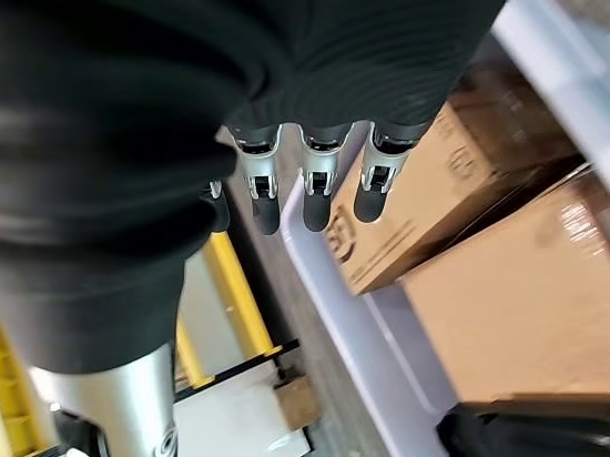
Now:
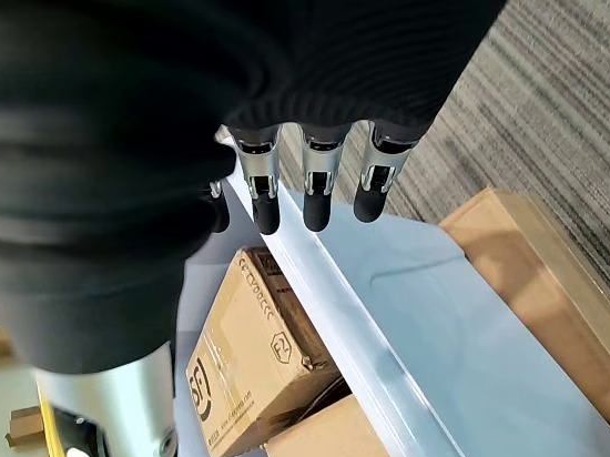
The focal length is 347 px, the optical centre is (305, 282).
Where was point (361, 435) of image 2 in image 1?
[531, 241]
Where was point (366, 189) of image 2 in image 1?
on the gripper
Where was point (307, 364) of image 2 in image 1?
[497, 171]
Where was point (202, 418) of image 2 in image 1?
[342, 260]
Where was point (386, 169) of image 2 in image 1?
on the gripper
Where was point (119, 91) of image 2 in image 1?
on the gripper
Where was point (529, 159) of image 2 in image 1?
out of view
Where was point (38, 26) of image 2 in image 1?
on the gripper
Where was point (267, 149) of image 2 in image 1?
on the gripper
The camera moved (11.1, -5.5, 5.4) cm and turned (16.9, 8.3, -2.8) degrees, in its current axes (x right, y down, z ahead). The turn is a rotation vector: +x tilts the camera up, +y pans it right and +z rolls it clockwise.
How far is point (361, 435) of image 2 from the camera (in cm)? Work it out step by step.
In image 1: (531, 241)
Lens distortion: small
Without the rotation = (531, 241) rotated by (-16.9, -8.3, 2.8) degrees = (466, 353)
Parallax in x = 466 - 361 = 105 px
Pixels from centre = 466 - 305 = 161 px
Depth = (focal length * move right - pixels from centre * move ahead) / parallax = (347 * 11.1 - 161 * 5.4) / 105 = (3851.7 - 869.4) / 105 = 2982.3 / 105 = 28.4 cm
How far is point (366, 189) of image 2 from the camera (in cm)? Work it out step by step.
In image 1: it moves with the camera, so can't triangulate
Estimated depth ≈ 14.8 cm
